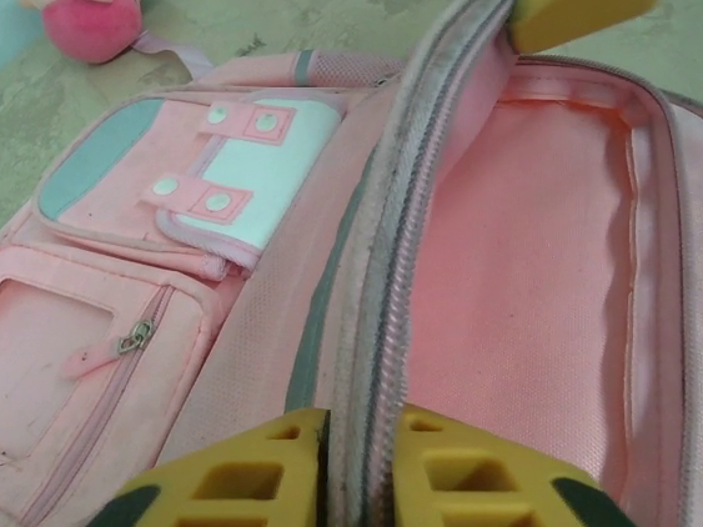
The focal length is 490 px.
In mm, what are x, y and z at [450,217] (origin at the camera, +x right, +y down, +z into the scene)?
(37, -17, 181)

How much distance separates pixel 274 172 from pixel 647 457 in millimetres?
192

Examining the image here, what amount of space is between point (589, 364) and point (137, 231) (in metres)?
0.209

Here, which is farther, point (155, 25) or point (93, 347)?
point (155, 25)

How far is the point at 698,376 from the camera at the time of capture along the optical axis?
0.121 metres

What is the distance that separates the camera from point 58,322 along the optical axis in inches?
8.97

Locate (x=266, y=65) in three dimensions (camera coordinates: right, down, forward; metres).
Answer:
(-0.060, -0.141, 0.339)

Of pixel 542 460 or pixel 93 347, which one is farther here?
pixel 93 347

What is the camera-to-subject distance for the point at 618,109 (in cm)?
17.8

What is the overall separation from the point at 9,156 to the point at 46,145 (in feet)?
0.119

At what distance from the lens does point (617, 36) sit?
0.383m

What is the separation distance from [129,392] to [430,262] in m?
0.131

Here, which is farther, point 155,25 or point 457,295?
point 155,25

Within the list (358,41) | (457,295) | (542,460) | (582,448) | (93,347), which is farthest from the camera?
(358,41)

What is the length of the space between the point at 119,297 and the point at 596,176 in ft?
0.674

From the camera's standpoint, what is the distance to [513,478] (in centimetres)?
6.5

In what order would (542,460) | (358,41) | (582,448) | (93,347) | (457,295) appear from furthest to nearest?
(358,41) > (93,347) > (457,295) > (582,448) > (542,460)

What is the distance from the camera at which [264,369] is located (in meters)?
0.173

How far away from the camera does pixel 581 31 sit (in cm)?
13.0

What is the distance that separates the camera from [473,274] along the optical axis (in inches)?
6.62

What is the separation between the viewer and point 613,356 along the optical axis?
0.139 m

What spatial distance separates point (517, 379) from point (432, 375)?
0.025 meters

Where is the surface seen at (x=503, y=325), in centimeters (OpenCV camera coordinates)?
(4.8, 2.0, 15.6)
